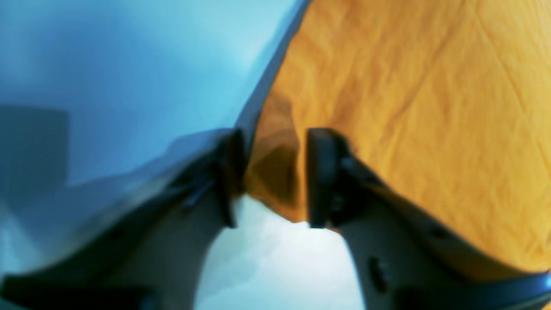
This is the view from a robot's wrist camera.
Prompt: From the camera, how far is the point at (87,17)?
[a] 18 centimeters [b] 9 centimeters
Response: b

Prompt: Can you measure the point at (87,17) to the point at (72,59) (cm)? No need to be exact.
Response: 2 centimeters

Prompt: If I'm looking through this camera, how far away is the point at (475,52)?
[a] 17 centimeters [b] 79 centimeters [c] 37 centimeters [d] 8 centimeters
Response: a

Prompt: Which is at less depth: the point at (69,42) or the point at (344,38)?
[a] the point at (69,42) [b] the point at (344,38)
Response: a

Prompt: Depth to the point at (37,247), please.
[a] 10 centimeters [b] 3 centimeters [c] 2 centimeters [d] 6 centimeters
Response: a

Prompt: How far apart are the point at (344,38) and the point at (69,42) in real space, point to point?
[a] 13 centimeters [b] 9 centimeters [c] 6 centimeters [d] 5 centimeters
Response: a

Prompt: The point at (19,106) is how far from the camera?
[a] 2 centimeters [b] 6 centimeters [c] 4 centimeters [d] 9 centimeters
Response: d

